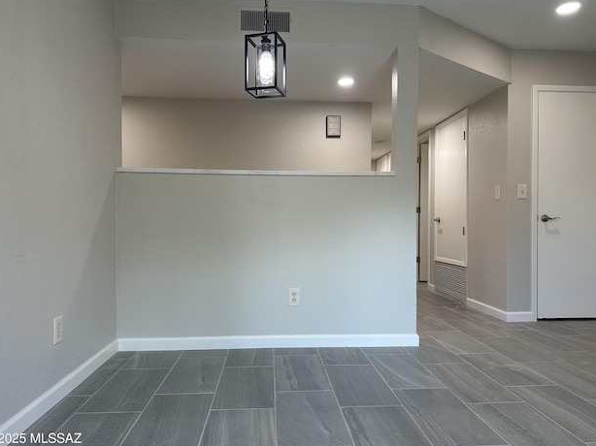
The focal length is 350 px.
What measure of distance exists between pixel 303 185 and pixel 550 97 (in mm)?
2475

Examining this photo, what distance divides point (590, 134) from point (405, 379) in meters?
2.87

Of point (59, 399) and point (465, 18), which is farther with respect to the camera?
point (465, 18)

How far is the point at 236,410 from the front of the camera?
1.55 metres

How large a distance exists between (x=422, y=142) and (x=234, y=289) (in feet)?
12.2

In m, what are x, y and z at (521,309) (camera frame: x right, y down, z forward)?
(1.97, 0.77, 3.08)

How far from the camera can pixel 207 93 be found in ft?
11.3

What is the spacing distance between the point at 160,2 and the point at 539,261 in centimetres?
361

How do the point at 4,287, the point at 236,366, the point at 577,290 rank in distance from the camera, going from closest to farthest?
1. the point at 4,287
2. the point at 236,366
3. the point at 577,290

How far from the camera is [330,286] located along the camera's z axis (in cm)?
240

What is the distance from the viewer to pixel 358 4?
2423mm

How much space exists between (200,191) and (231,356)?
1089 millimetres

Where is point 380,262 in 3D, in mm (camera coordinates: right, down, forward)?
(567, 273, 2423)

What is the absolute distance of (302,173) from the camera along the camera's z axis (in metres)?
2.39

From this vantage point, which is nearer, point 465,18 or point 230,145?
point 465,18

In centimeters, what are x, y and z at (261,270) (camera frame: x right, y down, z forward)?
(-25, 33, 237)

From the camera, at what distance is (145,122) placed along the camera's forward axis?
3611 mm

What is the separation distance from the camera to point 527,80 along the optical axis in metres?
3.11

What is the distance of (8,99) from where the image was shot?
1.34 meters

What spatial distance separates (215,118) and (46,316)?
2616 mm

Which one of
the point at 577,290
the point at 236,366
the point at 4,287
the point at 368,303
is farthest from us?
the point at 577,290

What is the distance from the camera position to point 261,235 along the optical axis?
2.38 meters
